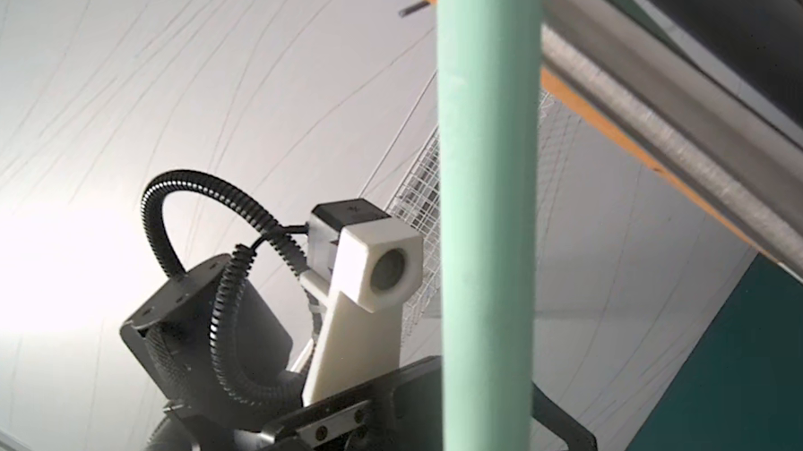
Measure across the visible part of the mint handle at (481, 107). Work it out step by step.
Real size: about 1.1 cm
Edges: (438, 107), (536, 109)
Apparent size = sqrt((536 - 438)^2 + (109 - 107)^2) = 98 px
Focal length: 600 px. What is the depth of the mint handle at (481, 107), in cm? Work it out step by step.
Depth = focal length * real size / apparent size = 600 * 1.1 / 98 = 6.7 cm
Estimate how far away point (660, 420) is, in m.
0.713
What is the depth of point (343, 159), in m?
0.727
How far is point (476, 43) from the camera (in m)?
0.065
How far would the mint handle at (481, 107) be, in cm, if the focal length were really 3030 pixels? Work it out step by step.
Depth = focal length * real size / apparent size = 3030 * 1.1 / 98 = 34.0 cm
